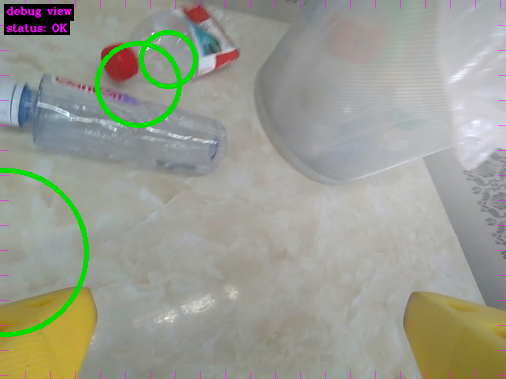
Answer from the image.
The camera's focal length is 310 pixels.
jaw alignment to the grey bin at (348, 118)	4 inches right, 0 inches up.
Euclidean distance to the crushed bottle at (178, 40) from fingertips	12 inches.
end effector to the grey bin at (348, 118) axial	9 inches.
